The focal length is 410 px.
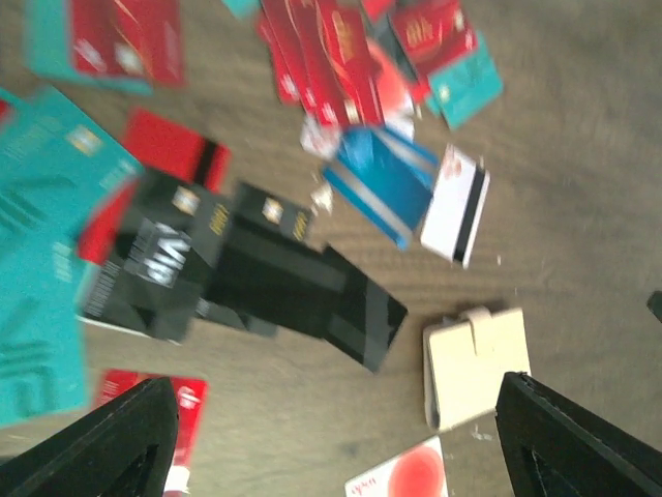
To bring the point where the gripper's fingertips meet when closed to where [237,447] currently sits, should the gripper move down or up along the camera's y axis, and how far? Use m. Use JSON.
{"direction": "down", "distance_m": 0.081}

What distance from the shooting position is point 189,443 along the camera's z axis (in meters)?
0.224

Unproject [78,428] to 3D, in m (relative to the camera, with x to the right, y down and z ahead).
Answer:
(-0.043, 0.029, 0.067)

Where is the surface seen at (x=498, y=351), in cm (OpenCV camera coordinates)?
(13.0, 7.9, 32.2)

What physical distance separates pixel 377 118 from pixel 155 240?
17.2 cm

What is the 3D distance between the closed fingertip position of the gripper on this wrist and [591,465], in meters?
0.051

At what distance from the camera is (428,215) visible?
31.5 cm

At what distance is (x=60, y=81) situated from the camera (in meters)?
0.201

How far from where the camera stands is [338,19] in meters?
0.280

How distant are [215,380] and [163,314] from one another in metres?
0.049

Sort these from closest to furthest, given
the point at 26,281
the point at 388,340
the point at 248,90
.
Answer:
the point at 26,281 < the point at 248,90 < the point at 388,340

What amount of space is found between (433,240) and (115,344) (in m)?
0.227

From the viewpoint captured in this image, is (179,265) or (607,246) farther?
(607,246)

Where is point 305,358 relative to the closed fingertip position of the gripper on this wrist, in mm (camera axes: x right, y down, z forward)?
(-20, 34, 166)

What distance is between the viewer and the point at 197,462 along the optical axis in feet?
0.742

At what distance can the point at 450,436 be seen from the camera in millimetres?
319

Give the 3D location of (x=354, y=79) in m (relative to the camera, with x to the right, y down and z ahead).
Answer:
(0.013, -0.121, 0.283)

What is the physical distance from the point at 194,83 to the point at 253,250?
0.102m

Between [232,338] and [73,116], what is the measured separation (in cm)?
14.3

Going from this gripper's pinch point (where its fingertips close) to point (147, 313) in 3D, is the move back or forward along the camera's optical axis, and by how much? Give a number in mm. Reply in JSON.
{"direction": "forward", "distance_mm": 121}

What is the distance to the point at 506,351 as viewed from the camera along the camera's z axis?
32.7 centimetres

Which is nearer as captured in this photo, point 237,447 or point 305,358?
point 237,447

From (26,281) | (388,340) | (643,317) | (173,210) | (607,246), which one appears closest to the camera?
(26,281)

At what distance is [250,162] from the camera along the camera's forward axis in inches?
9.75

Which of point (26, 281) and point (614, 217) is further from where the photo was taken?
point (614, 217)

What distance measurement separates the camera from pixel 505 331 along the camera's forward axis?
1.074 ft

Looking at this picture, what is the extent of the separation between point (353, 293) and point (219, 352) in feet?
0.314
